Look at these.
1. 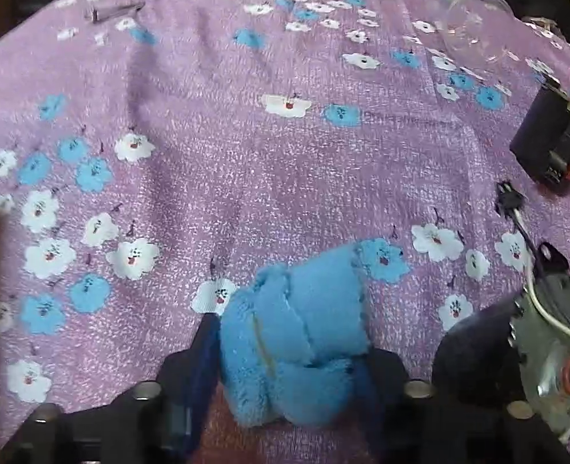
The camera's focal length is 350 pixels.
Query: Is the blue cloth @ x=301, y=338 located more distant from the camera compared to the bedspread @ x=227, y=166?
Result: No.
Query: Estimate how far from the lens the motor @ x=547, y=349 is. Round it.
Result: 0.08 m.
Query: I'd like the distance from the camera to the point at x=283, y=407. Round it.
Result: 0.09 m.
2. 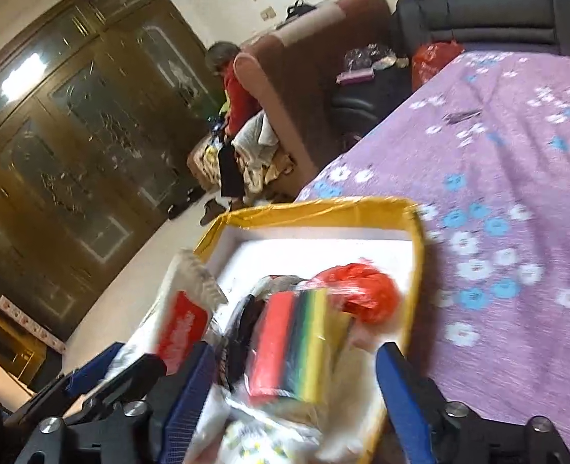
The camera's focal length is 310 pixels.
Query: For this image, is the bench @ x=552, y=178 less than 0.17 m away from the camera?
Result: No.
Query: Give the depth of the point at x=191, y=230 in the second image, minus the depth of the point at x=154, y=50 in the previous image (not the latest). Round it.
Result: 2.26 m.
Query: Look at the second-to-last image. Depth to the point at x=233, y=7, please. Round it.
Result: 0.27 m.
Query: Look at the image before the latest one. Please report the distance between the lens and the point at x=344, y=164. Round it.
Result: 0.18 m.
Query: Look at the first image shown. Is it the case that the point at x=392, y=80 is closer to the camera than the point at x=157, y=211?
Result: No.
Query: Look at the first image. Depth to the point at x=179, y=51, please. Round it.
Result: 0.22 m.
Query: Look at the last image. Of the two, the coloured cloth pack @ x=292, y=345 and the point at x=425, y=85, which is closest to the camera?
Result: The coloured cloth pack @ x=292, y=345.
